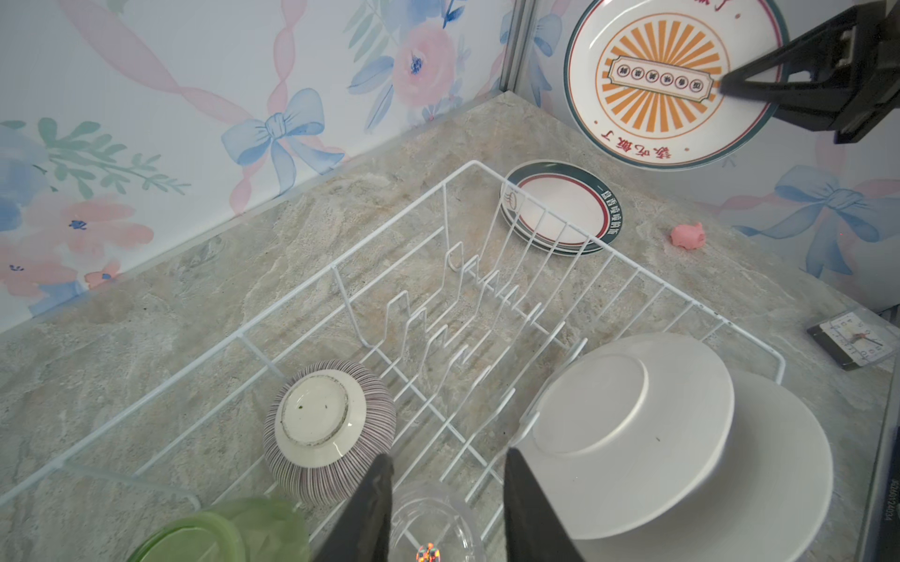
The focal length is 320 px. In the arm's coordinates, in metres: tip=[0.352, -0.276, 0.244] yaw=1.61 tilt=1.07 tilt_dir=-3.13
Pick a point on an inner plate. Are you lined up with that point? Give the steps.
Inner plate: at (651, 53)
Spot straight below the gripper: (431, 497)
Offset right in the picture ≈ 0.199 m
Offset up in the picture ≈ 0.319 m
Picture right, in the arm's axes = (cos(yaw), sin(yaw)) = (cos(1.61), sin(1.61)) = (-0.039, 0.999)
Picture up, in the arm's axes = (-sin(yaw), cos(yaw)) = (-0.999, -0.039)
Move = offset right · picture right + offset up · picture up = 0.199 · (-0.039, 0.999) + 0.319 · (-0.999, -0.039) = (-0.326, 0.186) m
Goal = tip + move = (0.352, -0.276) + (-0.326, 0.186) = (0.026, -0.090) m
Distance to move = √((-0.326)² + 0.186²) = 0.375 m
Lined up (within 0.02 m)? 0.375 ≥ 0.02, so no
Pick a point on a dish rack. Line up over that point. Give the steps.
Dish rack: at (464, 322)
Spot straight below the gripper: (431, 497)
Offset right in the picture ≈ 0.041 m
Offset up in the picture ≈ 0.173 m
Picture right, in the arm's axes = (cos(yaw), sin(yaw)) = (cos(1.61), sin(1.61)) = (-0.039, 0.999)
Picture up, in the arm's axes = (-sin(yaw), cos(yaw)) = (-0.999, -0.039)
Move = offset right · picture right + offset up · picture up = 0.041 · (-0.039, 0.999) + 0.173 · (-0.999, -0.039) = (-0.174, 0.034) m
Goal = tip + move = (0.352, -0.276) + (-0.174, 0.034) = (0.178, -0.242) m
Distance to move = √((-0.174)² + 0.034²) = 0.177 m
Already lined up (within 0.02 m)? 0.177 ≥ 0.02, so no
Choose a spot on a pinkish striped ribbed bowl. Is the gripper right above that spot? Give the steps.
Pinkish striped ribbed bowl: at (326, 484)
Spot straight below the gripper: (431, 497)
Offset right in the picture ≈ -0.079 m
Offset up in the picture ≈ 0.012 m
Picture right, in the arm's axes = (cos(yaw), sin(yaw)) = (cos(1.61), sin(1.61)) = (-0.039, 0.999)
Picture up, in the arm's axes = (-sin(yaw), cos(yaw)) = (-0.999, -0.039)
Move = offset right · picture right + offset up · picture up = -0.079 · (-0.039, 0.999) + 0.012 · (-0.999, -0.039) = (-0.009, -0.079) m
Goal = tip + move = (0.352, -0.276) + (-0.009, -0.079) = (0.343, -0.355) m
Distance to move = √((-0.009)² + (-0.079)²) = 0.080 m
Lined up (within 0.02 m)? 0.080 ≥ 0.02, so no
